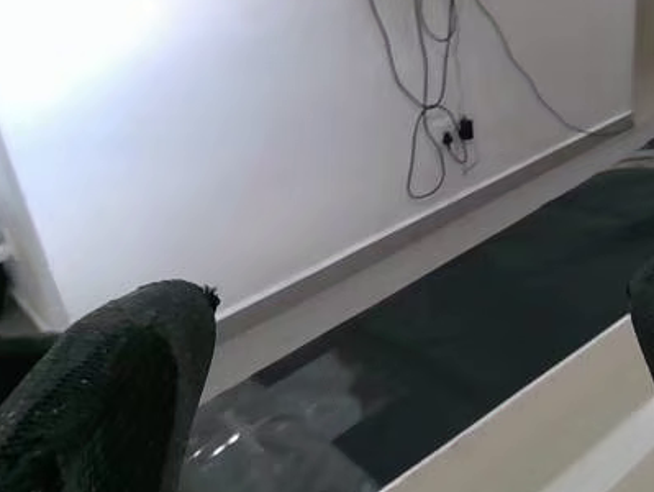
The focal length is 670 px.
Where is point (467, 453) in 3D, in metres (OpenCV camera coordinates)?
(0.054, 0.078, 0.251)

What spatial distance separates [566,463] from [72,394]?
0.243 m

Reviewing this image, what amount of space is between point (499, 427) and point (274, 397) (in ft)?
0.452

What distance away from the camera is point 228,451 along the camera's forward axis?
12.98 inches

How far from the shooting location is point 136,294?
3.78 inches

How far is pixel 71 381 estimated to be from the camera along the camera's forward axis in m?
0.071

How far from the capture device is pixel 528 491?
25.8cm

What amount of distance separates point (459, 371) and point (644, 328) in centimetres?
26.5

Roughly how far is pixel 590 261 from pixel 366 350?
0.508 feet

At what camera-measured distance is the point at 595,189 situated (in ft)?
1.660

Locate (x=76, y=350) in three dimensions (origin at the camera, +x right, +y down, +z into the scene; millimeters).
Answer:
(-27, 11, 75)

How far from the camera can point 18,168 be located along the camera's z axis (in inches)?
47.18

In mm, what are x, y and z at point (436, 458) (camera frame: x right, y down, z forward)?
(41, 78, 246)

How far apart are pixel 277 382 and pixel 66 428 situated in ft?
1.015

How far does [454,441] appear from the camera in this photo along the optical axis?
0.251m

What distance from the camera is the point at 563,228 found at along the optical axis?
1.506ft

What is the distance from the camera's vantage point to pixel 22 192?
1220 mm
